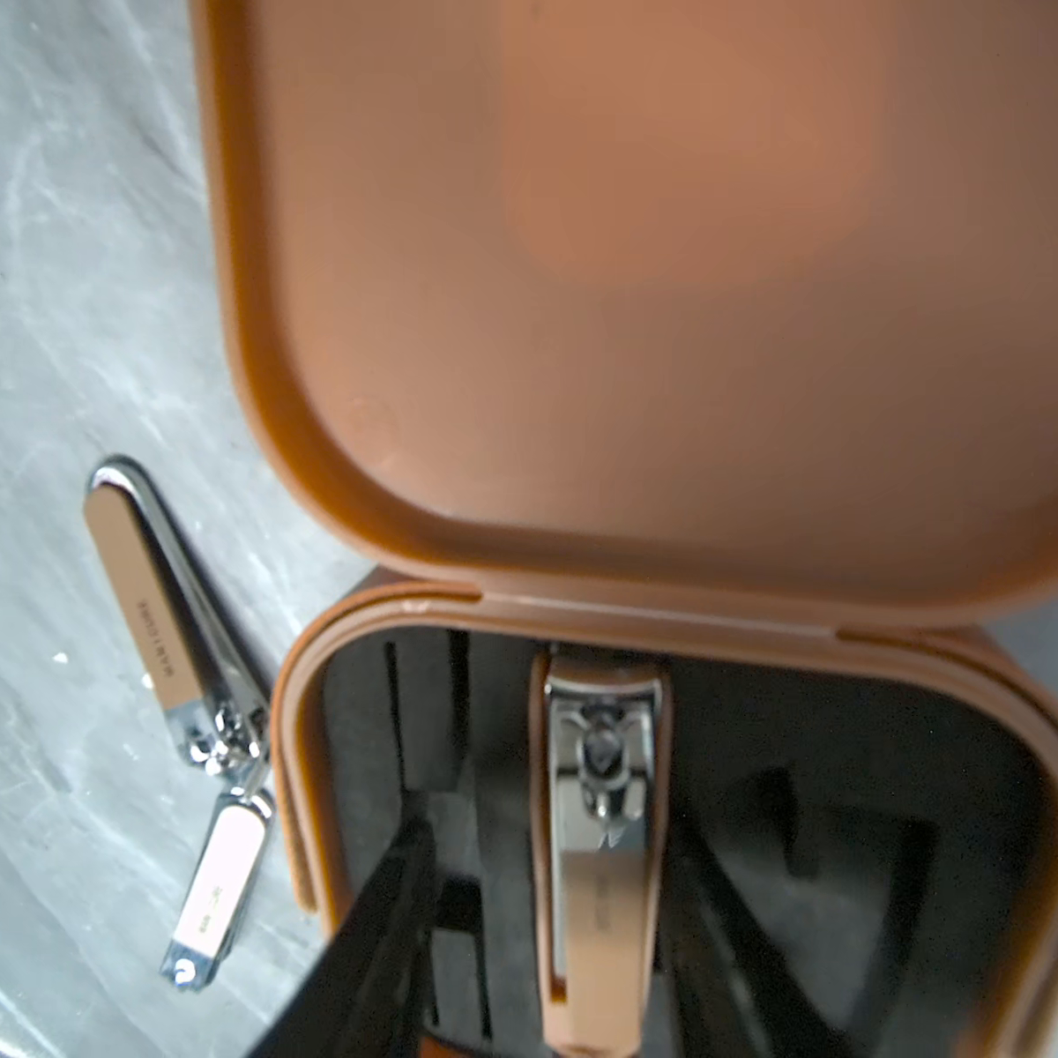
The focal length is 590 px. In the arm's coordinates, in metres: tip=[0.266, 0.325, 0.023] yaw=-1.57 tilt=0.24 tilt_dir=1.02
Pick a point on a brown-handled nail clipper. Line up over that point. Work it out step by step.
Brown-handled nail clipper: pixel (599, 707)
Where the gripper would land: (519, 859)
Gap right in the picture: about 0.012 m
Gap up in the picture: about 0.032 m
Picture right, in the arm's axes = (cos(yaw), sin(yaw)) = (cos(-1.57), sin(-1.57)) = (0.001, -1.000)
Picture up, in the arm's axes = (-sin(yaw), cos(yaw)) = (1.000, 0.001)
Move = gap right * picture right + gap up * picture up = 0.012 * (0.001, -1.000) + 0.032 * (1.000, 0.001) = (0.032, -0.012) m
Goal = tip + move = (0.266, 0.325) + (0.032, -0.012) = (0.298, 0.313) m
Length of the move = sqrt(0.032^2 + (-0.012)^2) = 0.034 m
Already lined up (within 0.02 m)? 0.034 >= 0.02, so no
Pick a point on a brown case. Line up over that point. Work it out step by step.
Brown case: pixel (552, 391)
Where the gripper would land: (519, 859)
Gap right in the picture: about 0.004 m
Gap up in the picture: about 0.069 m
Picture right, in the arm's axes = (cos(yaw), sin(yaw)) = (cos(-1.57), sin(-1.57)) = (0.001, -1.000)
Picture up, in the arm's axes = (-sin(yaw), cos(yaw)) = (1.000, 0.001)
Move = gap right * picture right + gap up * picture up = 0.004 * (0.001, -1.000) + 0.069 * (1.000, 0.001) = (0.069, -0.004) m
Goal = tip + move = (0.266, 0.325) + (0.069, -0.004) = (0.335, 0.321) m
Length of the move = sqrt(0.069^2 + (-0.004)^2) = 0.069 m
Already lined up (within 0.02 m)? 0.069 >= 0.02, so no
